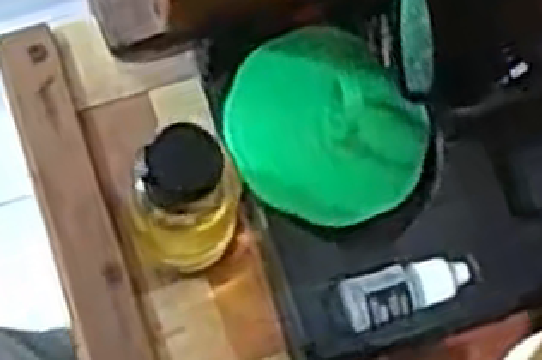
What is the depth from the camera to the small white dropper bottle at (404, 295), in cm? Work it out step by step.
Edge pixels: (342, 310), (472, 272)
Real span parallel to the image plane: about 5.0 cm
Apparent span = sqrt((472 - 342)^2 + (310 - 272)^2) = 135 px
Focal length: about 1260 px
Depth = focal length * real span / apparent span = 1260 * 5.0 / 135 = 46.7 cm
